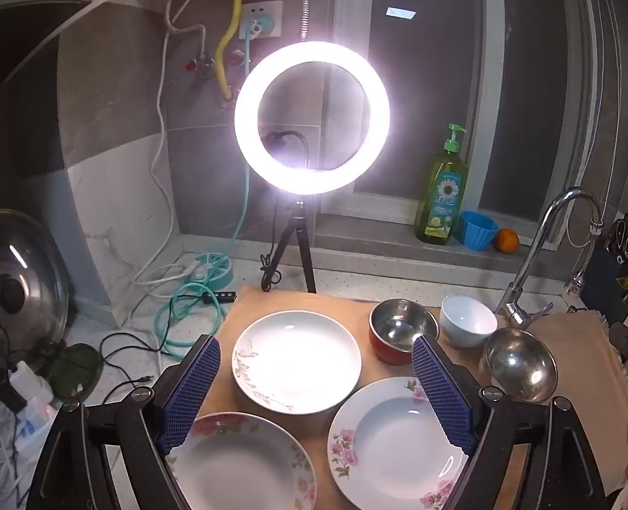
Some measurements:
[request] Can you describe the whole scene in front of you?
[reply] I'm looking at a kitchen counter by a window, with plates and bowls set out on a brown covering near a chrome faucet. A lit ring light stands on a small tripod behind them, and a green pump bottle sits on the windowsill. My two gripper fingers reach in from the bottom of the view.
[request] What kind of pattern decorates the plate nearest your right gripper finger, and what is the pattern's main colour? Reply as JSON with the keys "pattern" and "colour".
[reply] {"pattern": "floral", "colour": "pink"}
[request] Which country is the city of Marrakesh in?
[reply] Morocco
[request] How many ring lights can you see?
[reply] I can see one ring light.
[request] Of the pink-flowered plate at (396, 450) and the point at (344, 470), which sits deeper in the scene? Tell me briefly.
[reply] That's the pink-flowered plate.
